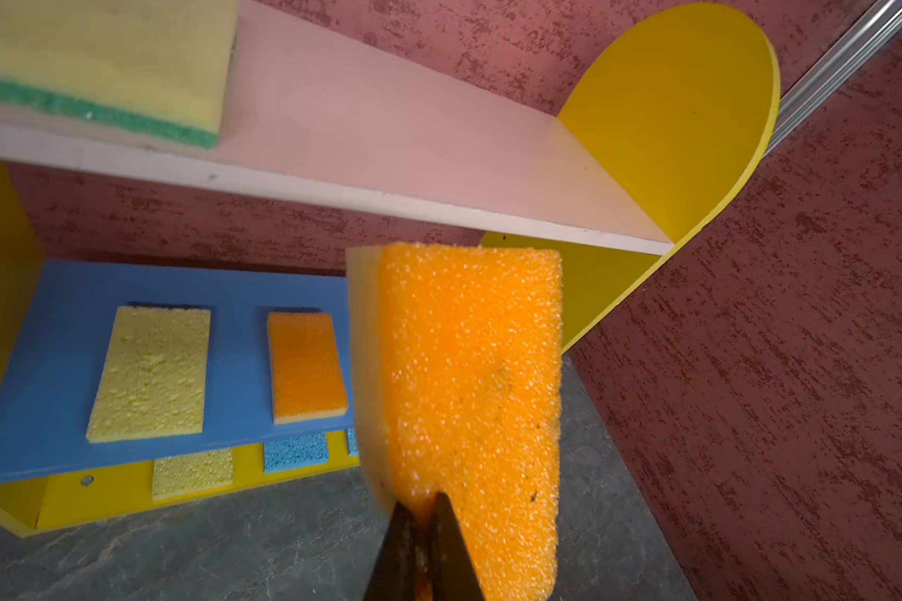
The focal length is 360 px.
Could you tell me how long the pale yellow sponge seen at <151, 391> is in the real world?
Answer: Looks like 12.0 centimetres.
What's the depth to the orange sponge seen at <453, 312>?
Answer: It's 8.7 centimetres away.
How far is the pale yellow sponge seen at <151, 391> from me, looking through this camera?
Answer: About 30.4 centimetres.
